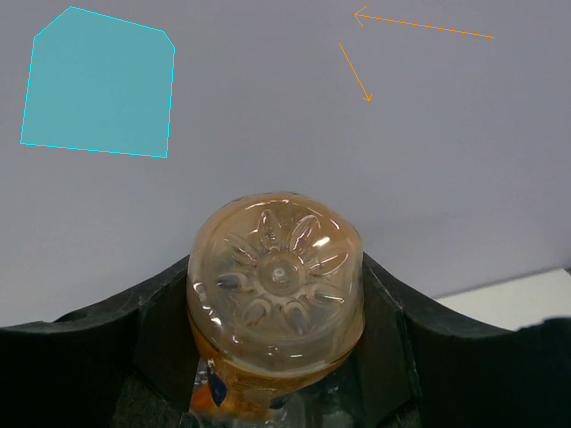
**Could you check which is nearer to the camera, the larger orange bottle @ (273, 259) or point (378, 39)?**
The larger orange bottle @ (273, 259)

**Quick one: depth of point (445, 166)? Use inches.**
14.3 in

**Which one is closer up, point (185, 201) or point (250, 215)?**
Point (250, 215)

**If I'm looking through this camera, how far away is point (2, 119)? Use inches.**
9.3 in

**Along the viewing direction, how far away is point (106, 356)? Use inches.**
2.2 in

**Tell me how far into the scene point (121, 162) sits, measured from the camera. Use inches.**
11.0 in

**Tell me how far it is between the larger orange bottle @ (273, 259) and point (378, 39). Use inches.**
8.3 in

